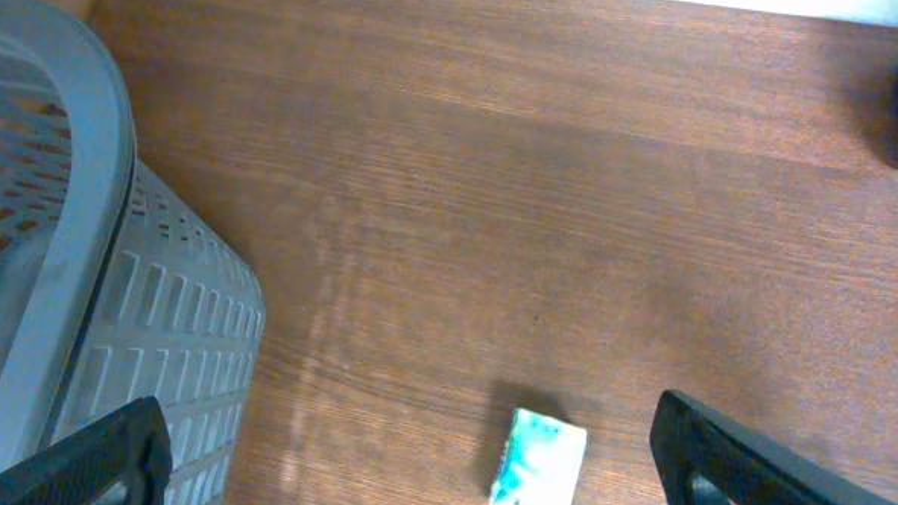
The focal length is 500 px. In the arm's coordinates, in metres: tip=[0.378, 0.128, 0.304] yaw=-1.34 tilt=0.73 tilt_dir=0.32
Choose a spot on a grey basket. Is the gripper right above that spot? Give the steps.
Grey basket: pixel (96, 298)
Going straight down, the gripper lands at: (445, 395)
Gap right in the image ≈ -0.102 m
Gap up in the image ≈ 0.032 m
Image right, in the arm's axes = (cos(yaw), sin(yaw)) = (cos(-1.34), sin(-1.34)) = (0.229, -0.973)
Image up, in the arm's axes = (-sin(yaw), cos(yaw)) = (0.973, 0.229)
Move = gap right · image right + gap up · image up = -0.102 · (0.229, -0.973) + 0.032 · (0.973, 0.229) = (0.008, 0.107) m
Target = tip + move = (0.378, 0.128) + (0.008, 0.107) = (0.386, 0.235) m
Length of the move = √(0.008² + 0.107²) = 0.107 m
Lined up (within 0.02 m)? 0.107 ≥ 0.02, so no
